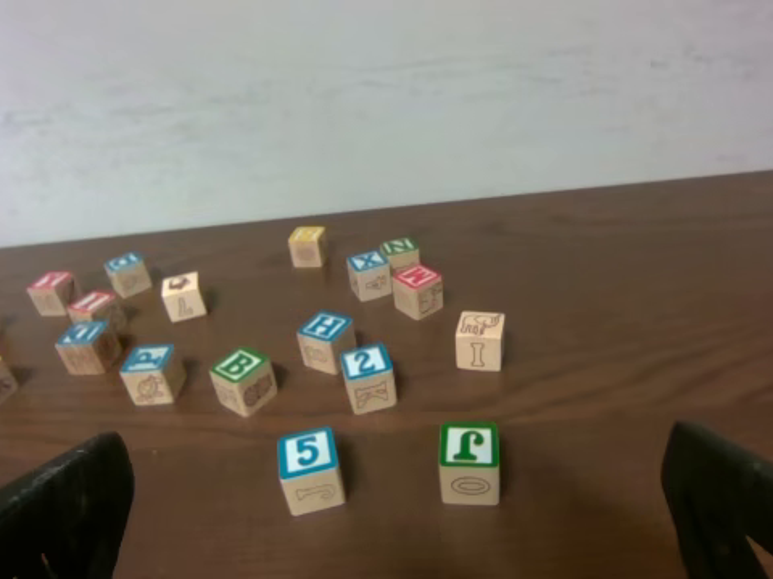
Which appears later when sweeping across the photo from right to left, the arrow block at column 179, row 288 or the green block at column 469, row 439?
the arrow block
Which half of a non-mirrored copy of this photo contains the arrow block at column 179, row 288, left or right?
left
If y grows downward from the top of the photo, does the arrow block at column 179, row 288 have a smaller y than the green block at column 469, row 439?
yes
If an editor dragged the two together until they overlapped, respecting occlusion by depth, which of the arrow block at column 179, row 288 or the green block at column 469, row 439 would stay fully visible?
the green block
